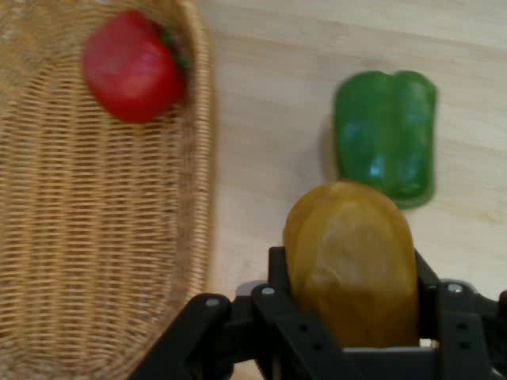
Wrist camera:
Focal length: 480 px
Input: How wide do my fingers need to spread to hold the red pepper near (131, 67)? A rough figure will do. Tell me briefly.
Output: About 63 millimetres.
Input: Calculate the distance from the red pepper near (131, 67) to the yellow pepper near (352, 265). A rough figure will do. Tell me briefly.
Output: They're about 228 millimetres apart.
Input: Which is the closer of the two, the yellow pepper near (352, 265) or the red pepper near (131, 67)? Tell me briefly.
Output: The yellow pepper.
